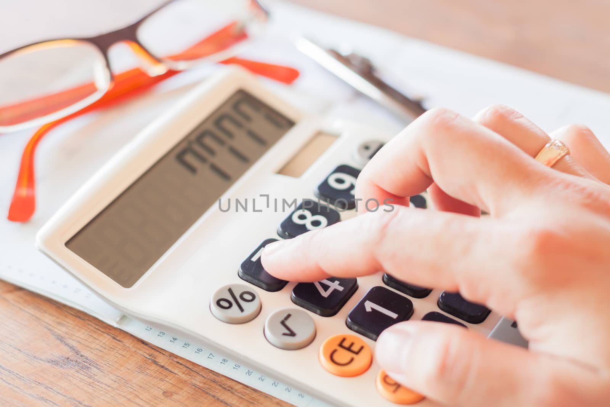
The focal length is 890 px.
The orange key at [345, 356] measures 0.011 metres across.
Based on the photo, the length of the calculator button at [325, 295] is estimated at 0.015 metres.
The physical length of the black number key at [379, 312] comes to roughly 0.015 metres.
The distance of the calculator button at [325, 295] from the black number key at [379, 312] is about 0.013 metres.
